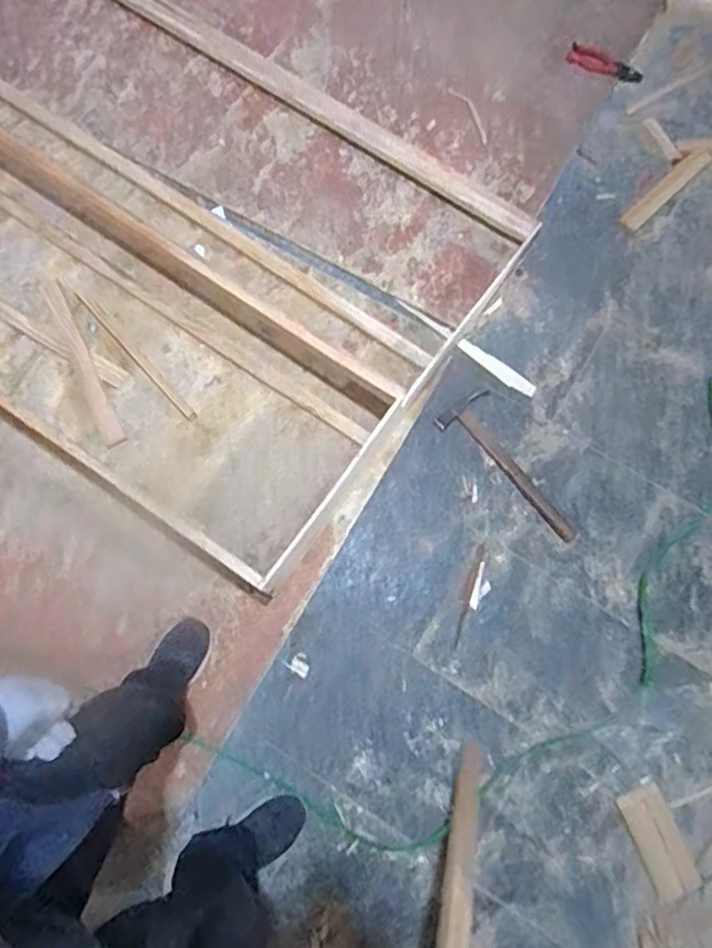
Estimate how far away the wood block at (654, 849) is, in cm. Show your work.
Edges: (635, 788), (683, 895)
Actual size: about 22.9 cm
Size in pixels = sqrt((683 - 635)^2 + (895 - 788)^2) = 117 px
Focal length: about 640 px
Distance from the camera = focal length * actual size / size in pixels = 640 * 22.9 / 117 = 125.3 cm
